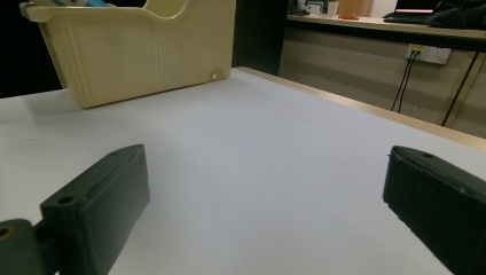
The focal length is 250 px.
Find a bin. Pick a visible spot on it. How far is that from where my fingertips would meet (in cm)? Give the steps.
Where the fingertips would meet: pixel (262, 151), depth ≈ 11.2 cm
Bin: pixel (138, 52), depth ≈ 42.8 cm
Ahead = object depth - fingertip depth = 42.8 - 11.2 = 31.6 cm
Right of the fingertips ≈ -18.9 cm
Down from the fingertips ≈ -15.3 cm
Straight-line distance = sqrt(ahead^2 + right^2 + down^2) = sqrt(31.6^2 + (-18.9)^2 + (-15.3)^2) = 39.9 cm
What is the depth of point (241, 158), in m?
0.308
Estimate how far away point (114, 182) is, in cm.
6.8
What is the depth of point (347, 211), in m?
0.235
